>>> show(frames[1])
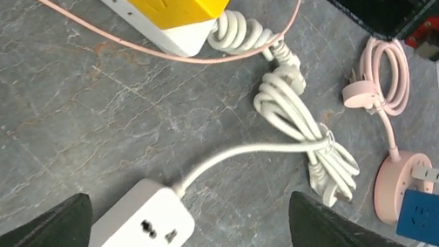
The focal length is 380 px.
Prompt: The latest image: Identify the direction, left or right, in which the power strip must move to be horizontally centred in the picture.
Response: right

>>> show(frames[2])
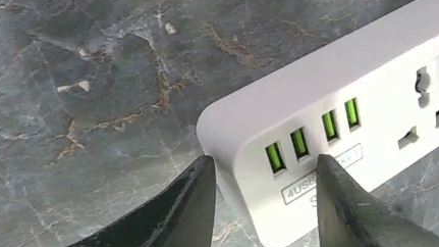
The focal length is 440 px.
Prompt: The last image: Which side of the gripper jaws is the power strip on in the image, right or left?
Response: right

